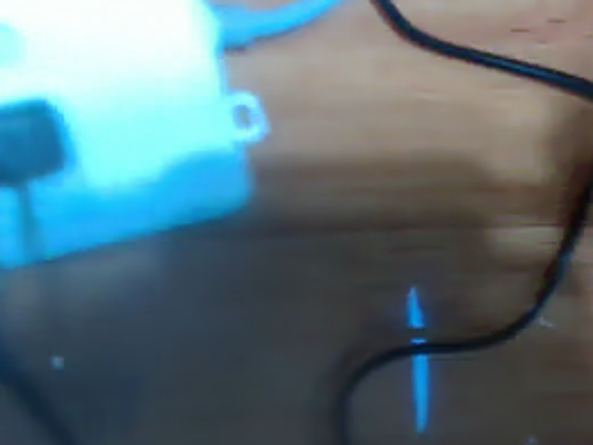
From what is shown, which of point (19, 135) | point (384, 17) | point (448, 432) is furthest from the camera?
point (448, 432)

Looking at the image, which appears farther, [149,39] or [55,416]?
[55,416]

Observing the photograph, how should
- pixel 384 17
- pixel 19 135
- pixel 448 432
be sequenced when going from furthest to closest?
pixel 448 432
pixel 384 17
pixel 19 135

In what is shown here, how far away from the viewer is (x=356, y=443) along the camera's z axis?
13.05 inches

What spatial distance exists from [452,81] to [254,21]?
66 mm

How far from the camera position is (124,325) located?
314 mm

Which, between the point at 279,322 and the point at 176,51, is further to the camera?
the point at 279,322

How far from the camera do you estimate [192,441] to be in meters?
0.323

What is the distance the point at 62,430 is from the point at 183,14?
132 millimetres

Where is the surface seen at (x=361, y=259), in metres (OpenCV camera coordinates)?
(0.020, 0.011, 0.320)

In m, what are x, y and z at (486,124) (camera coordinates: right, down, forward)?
(0.059, -0.031, 0.317)

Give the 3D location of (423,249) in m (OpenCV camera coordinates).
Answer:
(0.040, 0.009, 0.322)

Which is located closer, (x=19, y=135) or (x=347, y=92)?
(x=19, y=135)

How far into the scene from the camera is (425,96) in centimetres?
31.3

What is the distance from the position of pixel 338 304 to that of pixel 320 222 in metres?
0.027

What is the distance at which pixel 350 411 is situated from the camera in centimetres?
32.9

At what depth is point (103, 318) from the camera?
0.312m

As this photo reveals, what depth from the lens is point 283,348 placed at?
32.2 centimetres

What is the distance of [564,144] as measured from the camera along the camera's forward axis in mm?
322

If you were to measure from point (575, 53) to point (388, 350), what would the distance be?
110 millimetres

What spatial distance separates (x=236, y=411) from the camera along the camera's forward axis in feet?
1.061

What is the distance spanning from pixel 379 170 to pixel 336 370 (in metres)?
0.065

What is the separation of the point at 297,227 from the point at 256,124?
3.4 centimetres
